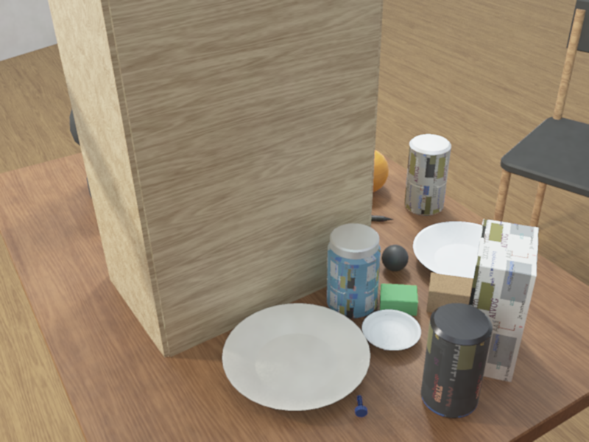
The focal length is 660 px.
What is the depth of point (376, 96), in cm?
83.7
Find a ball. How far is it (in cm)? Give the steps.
Location: (394, 258)
Opposite edges: (394, 244), (394, 271)
Span in pixels = 271 - 244 = 27 px
Physical span ~ 3.9 cm
Depth = focal length * physical span / span in pixels = 660 * 3.9 / 27 = 95.3 cm
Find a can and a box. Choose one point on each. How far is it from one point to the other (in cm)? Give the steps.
Can: pixel (455, 359), depth ~ 69.5 cm
Box: pixel (504, 289), depth ~ 72.3 cm
Gap in the image plane ~ 9.4 cm
Depth gap = 72.3 - 69.5 = 2.8 cm
Total distance = sqrt(gap in the image plane**2 + depth gap**2) = sqrt(9.4**2 + 2.8**2) = 9.8 cm
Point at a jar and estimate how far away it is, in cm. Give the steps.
Location: (353, 270)
Opposite edges: (352, 317), (354, 223)
Span in pixels = sqrt((354 - 352)**2 + (317 - 223)**2) = 94 px
Physical span ~ 12.7 cm
Depth = focal length * physical span / span in pixels = 660 * 12.7 / 94 = 89.2 cm
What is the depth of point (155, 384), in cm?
80.0
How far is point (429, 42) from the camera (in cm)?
425.4
